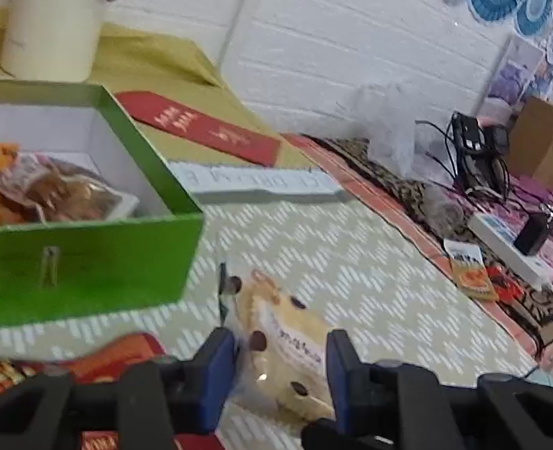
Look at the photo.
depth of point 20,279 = 232 mm.
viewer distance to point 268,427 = 256 mm.
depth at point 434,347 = 370 mm.
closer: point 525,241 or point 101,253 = Point 101,253.
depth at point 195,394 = 97 mm.
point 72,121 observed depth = 410 mm.
